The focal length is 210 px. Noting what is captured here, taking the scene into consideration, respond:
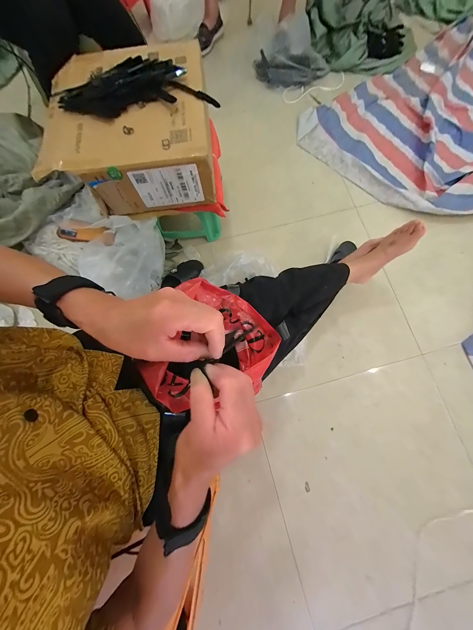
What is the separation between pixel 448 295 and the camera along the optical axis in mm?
724

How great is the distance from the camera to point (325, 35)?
3.265 feet

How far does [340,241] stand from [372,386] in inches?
20.30

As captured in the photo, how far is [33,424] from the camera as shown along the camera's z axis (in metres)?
0.202

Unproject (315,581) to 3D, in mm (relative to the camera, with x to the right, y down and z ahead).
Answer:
(221, 748, 591)

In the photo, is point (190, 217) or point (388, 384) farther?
point (190, 217)

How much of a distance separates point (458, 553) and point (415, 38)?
80.80 inches

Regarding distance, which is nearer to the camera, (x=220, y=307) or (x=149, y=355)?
(x=149, y=355)

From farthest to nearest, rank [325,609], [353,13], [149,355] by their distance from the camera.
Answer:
[353,13] → [325,609] → [149,355]

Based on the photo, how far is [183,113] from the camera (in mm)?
463

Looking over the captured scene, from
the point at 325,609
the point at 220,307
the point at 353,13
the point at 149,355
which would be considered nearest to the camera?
the point at 149,355

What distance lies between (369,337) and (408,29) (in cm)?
154.6

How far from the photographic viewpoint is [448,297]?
723 millimetres

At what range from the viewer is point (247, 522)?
0.576 meters

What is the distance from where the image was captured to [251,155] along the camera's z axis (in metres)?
0.899

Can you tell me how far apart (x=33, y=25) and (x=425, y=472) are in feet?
6.176

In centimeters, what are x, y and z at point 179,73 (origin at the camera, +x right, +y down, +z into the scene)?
(-12.9, -54.5, 47.5)

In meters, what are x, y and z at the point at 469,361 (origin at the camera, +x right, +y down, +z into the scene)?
(0.785, 0.155, 0.708)

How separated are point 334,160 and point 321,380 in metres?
0.886

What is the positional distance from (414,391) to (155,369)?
0.763 meters

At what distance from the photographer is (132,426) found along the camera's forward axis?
0.301m

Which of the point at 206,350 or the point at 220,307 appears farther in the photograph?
the point at 220,307

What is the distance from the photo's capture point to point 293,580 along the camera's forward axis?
1.960ft
